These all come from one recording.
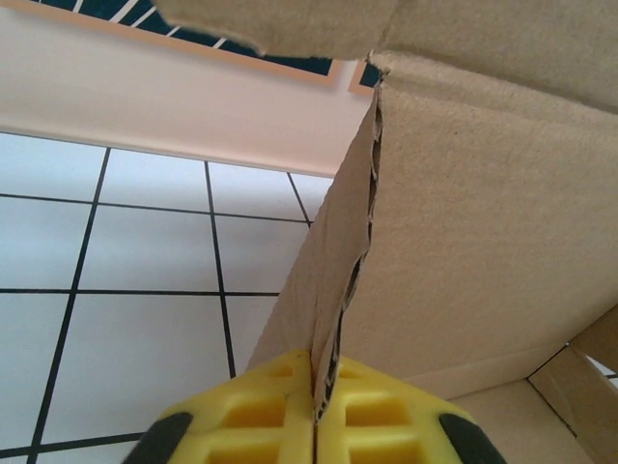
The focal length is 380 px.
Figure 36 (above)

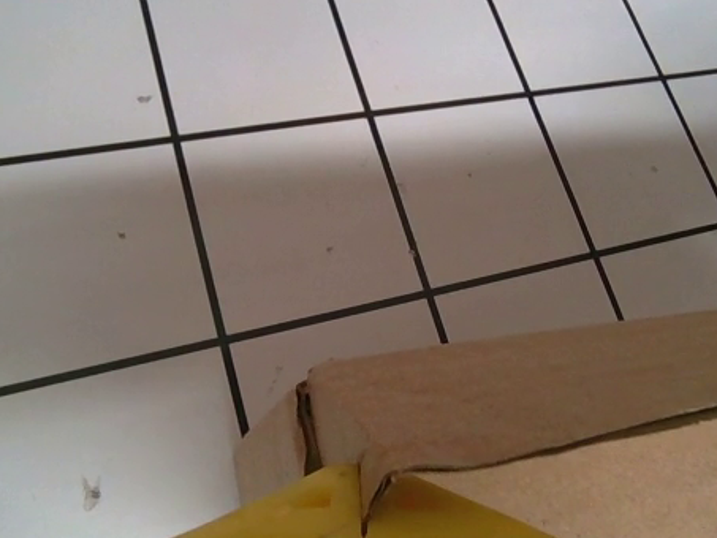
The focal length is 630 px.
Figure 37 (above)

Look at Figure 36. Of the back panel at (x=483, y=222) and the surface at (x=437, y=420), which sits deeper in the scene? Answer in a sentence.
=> Of the two, the back panel at (x=483, y=222) and the surface at (x=437, y=420), the farther is the back panel at (x=483, y=222).
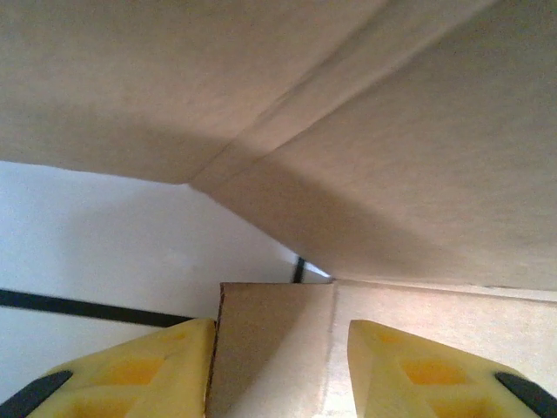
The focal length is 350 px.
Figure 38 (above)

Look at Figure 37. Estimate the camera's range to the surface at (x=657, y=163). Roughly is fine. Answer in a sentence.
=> From the lens, the surface at (x=657, y=163) is about 0.37 meters away.
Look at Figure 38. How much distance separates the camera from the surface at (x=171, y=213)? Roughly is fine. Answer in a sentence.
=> The distance from the camera to the surface at (x=171, y=213) comes out to 0.10 meters.
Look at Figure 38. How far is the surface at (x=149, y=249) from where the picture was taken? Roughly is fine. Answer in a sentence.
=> The estimated depth of the surface at (x=149, y=249) from the camera is 0.09 meters.
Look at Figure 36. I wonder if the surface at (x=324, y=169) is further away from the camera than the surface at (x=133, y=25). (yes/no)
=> Yes.
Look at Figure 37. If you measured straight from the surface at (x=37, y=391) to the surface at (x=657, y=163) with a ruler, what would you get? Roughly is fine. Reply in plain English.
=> Straight-line distance, the surface at (x=37, y=391) to the surface at (x=657, y=163): 0.34 meters.
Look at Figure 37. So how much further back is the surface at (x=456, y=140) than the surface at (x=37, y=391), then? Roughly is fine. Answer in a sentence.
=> How much farther the surface at (x=456, y=140) is than the surface at (x=37, y=391) from the camera: 0.09 meters.
